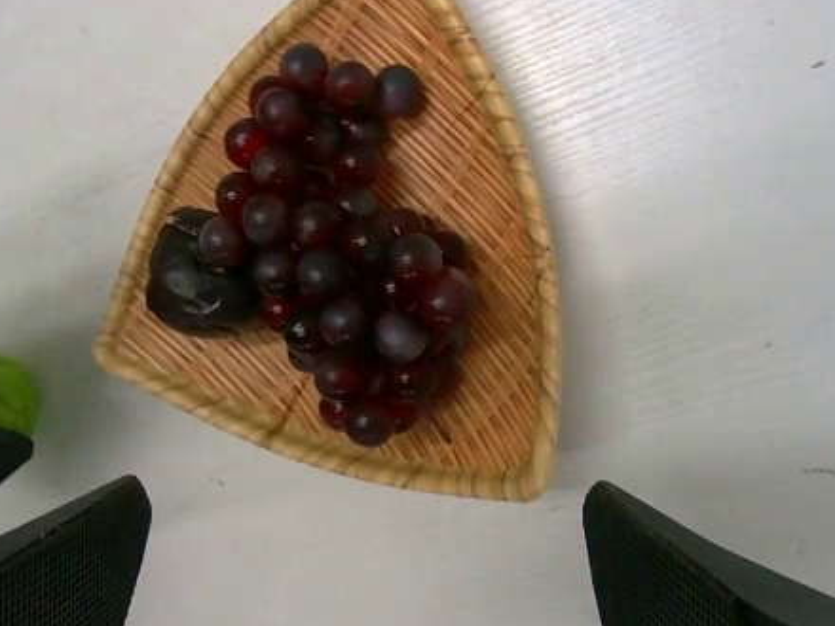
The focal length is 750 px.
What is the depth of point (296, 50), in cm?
29.0
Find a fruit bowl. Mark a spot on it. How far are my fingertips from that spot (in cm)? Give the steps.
Where the fingertips would meet: at (363, 496), depth ~ 14.9 cm
Fruit bowl: at (519, 232), depth ~ 29.8 cm
Forward = object depth - fingertip depth = 29.8 - 14.9 = 14.9 cm
Right of the fingertips ~ 5.6 cm
Down from the fingertips ~ -8.9 cm
Straight-line distance = sqrt(forward**2 + right**2 + down**2) = sqrt(14.9**2 + 5.6**2 + (-8.9)**2) = 18.2 cm
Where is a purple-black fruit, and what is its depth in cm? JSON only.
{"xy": [196, 289], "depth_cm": 30.5}
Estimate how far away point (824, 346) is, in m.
0.299
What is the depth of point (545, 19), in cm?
30.5
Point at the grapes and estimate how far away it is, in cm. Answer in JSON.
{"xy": [338, 289], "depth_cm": 27.7}
